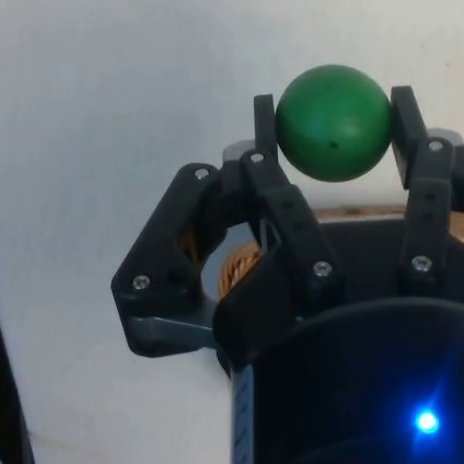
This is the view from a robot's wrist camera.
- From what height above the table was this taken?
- Approx. 0.368 metres
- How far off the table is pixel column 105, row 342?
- Approx. 0.000 metres
